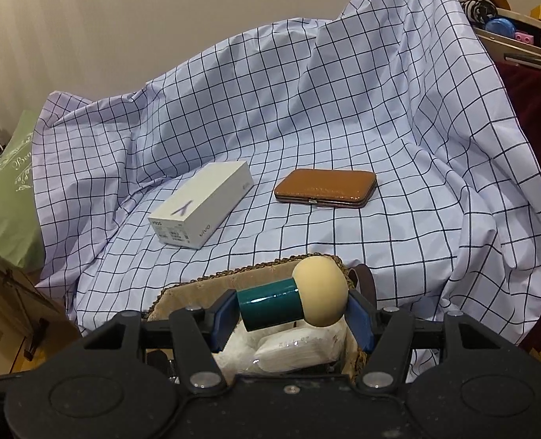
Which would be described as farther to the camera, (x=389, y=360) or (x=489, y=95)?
(x=489, y=95)

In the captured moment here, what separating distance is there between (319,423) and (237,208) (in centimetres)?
46.9

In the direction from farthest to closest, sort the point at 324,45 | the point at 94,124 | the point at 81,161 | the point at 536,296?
the point at 94,124
the point at 81,161
the point at 324,45
the point at 536,296

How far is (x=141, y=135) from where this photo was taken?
67.8cm

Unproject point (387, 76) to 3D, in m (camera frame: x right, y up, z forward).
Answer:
(0.228, 0.288, 0.507)

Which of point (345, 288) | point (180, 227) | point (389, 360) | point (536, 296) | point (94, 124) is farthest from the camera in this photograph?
point (94, 124)

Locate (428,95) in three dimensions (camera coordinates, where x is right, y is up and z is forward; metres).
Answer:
(0.247, 0.200, 0.391)

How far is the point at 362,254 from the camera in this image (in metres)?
0.333

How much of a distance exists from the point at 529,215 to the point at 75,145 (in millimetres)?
868

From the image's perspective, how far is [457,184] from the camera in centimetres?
32.0

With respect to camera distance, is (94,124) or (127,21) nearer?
(127,21)

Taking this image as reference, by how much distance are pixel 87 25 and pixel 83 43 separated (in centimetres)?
5.3

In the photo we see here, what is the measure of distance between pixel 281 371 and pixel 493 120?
352 millimetres

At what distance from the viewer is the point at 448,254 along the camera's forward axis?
29.1cm

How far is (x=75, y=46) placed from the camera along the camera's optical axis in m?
0.571

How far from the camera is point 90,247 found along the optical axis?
51.2cm

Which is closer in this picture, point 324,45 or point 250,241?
point 250,241

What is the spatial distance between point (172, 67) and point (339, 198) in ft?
1.732

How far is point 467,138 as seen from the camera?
319 millimetres

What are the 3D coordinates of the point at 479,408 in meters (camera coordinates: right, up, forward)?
(0.039, -0.037, 0.037)

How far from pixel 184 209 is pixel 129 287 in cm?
15.3

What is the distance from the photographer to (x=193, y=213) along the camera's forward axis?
42.1 cm

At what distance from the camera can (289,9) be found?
0.540m
